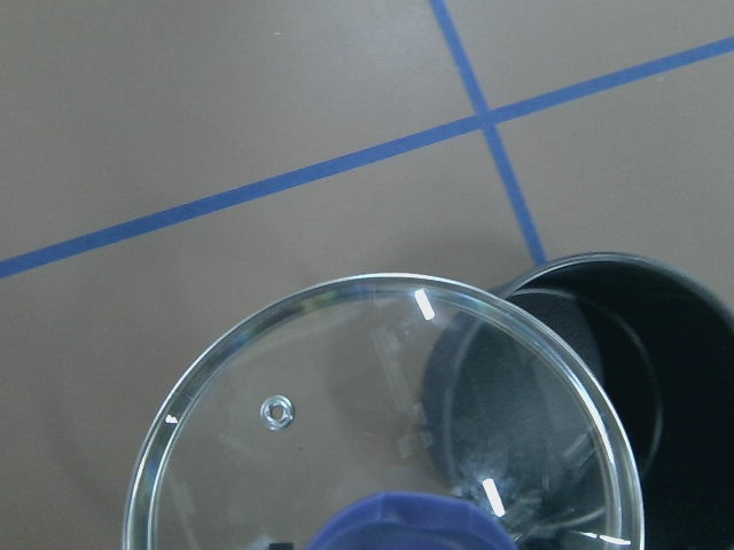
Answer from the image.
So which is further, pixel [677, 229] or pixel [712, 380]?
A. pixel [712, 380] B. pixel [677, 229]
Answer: B
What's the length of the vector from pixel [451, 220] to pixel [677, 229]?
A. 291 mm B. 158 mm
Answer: B
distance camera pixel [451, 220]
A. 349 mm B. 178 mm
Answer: A
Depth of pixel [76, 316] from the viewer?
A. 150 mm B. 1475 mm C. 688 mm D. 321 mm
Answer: D
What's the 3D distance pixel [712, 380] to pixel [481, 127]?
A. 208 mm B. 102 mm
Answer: A
